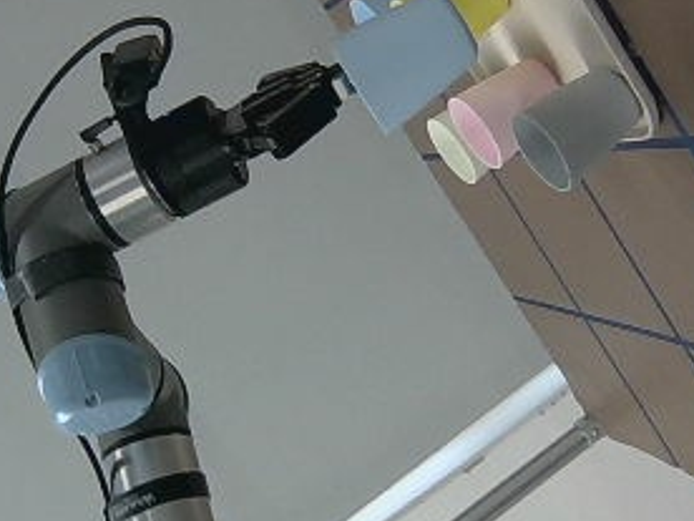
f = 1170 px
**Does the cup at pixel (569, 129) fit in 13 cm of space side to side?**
Yes.

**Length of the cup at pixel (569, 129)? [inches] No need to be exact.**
Around 4 in.

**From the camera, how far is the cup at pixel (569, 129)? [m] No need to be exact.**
Around 0.91 m.

